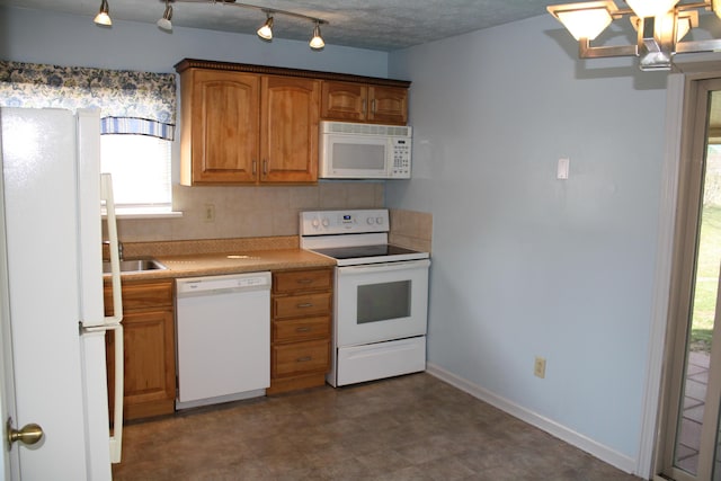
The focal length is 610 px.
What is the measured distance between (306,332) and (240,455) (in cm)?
102

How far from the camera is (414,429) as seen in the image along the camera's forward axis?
355 centimetres

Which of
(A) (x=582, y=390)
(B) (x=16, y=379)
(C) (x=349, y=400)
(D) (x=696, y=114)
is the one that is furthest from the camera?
(C) (x=349, y=400)

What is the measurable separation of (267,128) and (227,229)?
0.78 metres

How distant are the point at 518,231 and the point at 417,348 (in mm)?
1232

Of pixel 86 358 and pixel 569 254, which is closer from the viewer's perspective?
pixel 86 358

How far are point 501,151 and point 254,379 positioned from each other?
210 centimetres

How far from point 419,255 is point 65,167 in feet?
10.3

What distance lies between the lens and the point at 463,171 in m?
4.07

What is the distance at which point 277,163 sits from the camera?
13.3 feet

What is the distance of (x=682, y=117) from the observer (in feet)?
9.20

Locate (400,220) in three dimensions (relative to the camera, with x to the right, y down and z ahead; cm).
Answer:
(31, -16, 471)

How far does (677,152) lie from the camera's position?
2.83 m

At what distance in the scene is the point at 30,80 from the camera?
3.56 meters

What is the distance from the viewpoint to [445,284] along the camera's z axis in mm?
4293

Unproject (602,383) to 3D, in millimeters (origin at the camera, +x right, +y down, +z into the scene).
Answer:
(1275, 755, 3238)

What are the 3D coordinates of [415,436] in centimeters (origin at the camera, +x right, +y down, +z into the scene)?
(31, 111, 347)

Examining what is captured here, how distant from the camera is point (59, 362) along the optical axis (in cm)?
142

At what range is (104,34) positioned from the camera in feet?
12.3

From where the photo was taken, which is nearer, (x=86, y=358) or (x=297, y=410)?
(x=86, y=358)

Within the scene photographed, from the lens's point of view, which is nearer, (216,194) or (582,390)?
(582,390)

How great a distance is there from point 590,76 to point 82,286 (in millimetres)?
2717

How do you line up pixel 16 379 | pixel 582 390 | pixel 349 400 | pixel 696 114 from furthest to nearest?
pixel 349 400 → pixel 582 390 → pixel 696 114 → pixel 16 379
